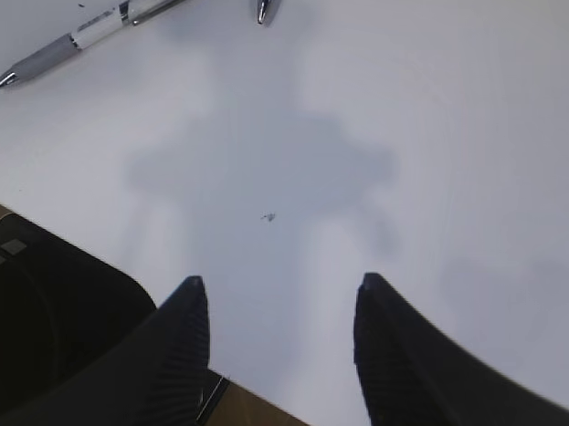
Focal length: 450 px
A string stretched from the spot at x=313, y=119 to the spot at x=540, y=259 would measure 16.6 cm.
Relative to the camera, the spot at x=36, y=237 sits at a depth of 28.6 cm.
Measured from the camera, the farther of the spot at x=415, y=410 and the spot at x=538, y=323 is the spot at x=538, y=323.
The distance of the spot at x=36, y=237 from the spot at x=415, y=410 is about 27.5 cm.
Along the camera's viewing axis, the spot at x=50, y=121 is 27.6 cm out.
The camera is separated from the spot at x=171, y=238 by 27.8 cm.
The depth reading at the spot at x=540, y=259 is 28.4 cm.
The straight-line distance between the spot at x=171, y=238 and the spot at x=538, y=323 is 23.3 cm.
